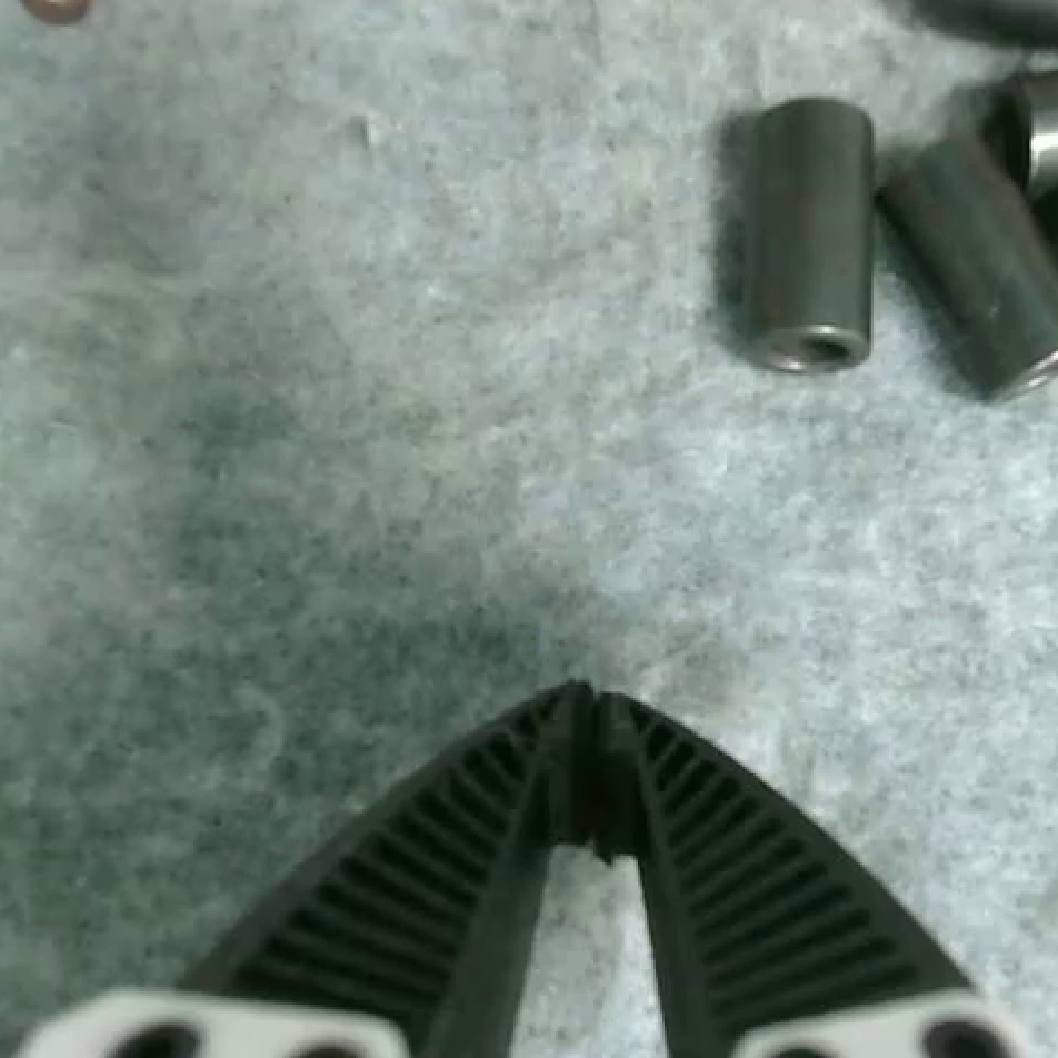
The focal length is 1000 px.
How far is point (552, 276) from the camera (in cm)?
14.4
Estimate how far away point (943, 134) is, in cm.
14.9
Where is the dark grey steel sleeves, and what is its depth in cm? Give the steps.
Pixel: (807, 230)
Opposite edges: (806, 98), (806, 370)
Size in pixels = 370 - 98 = 272 px
Real size ≈ 3.6 cm
Distance from the camera = focal length · real size / size in pixels = 1000 · 3.6 / 272 = 13.2 cm
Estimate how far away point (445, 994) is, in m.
0.080
